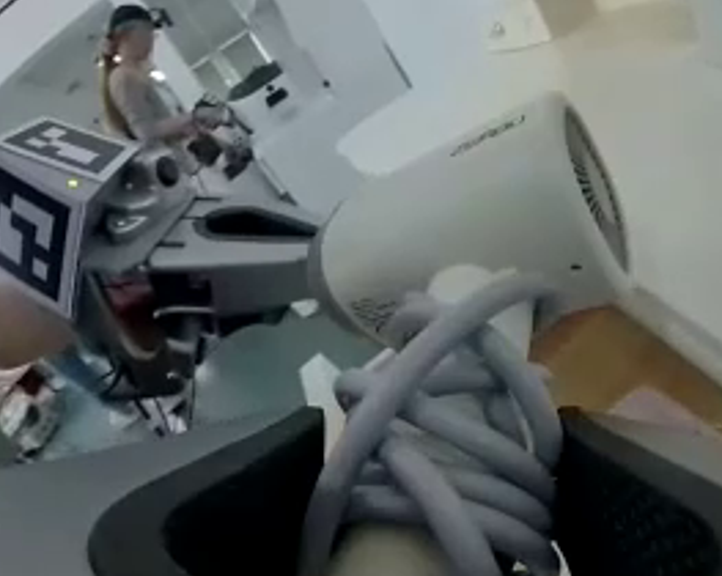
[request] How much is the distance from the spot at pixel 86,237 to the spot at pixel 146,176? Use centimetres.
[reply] about 5.0 centimeters
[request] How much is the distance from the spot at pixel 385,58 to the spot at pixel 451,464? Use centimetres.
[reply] about 146.5 centimeters
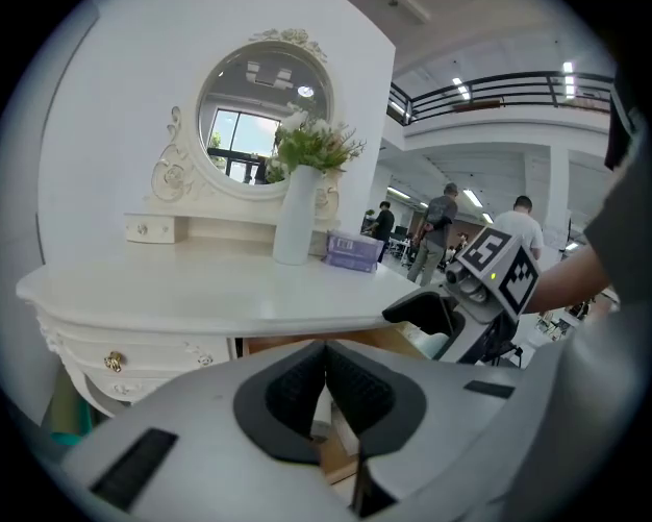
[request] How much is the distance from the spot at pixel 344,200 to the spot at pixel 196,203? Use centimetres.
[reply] about 53.9 centimeters
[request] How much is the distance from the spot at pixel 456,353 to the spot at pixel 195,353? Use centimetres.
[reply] about 33.2 centimeters
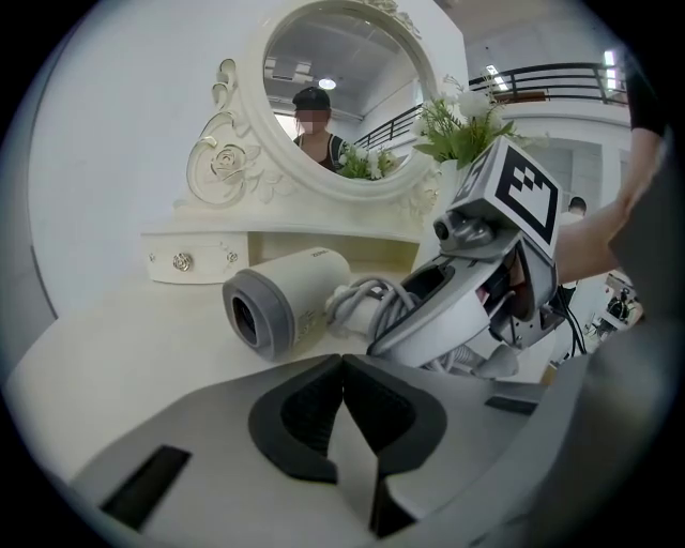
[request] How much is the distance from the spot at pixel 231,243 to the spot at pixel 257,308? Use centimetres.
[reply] about 15.1 centimeters
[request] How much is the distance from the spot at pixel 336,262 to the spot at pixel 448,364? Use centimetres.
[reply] about 13.0 centimeters
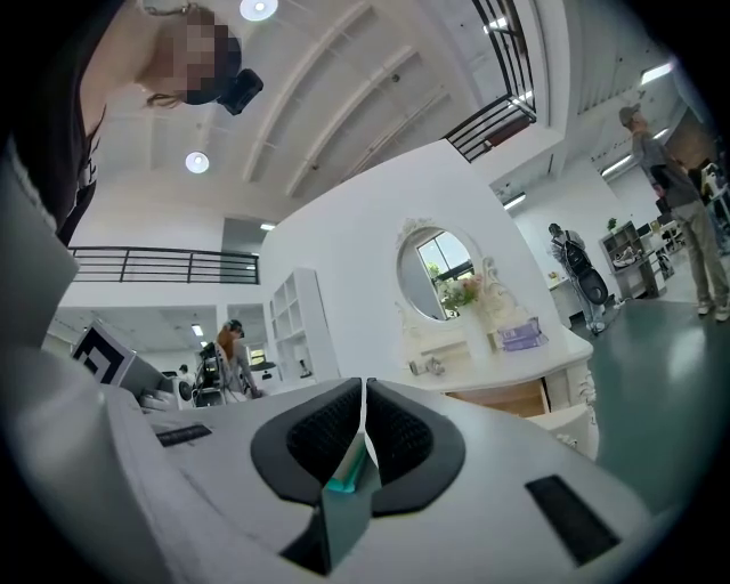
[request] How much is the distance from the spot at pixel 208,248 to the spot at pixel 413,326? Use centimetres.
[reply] about 475.8 centimeters
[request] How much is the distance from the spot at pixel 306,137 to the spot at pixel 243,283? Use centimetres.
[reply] about 416.1 centimeters
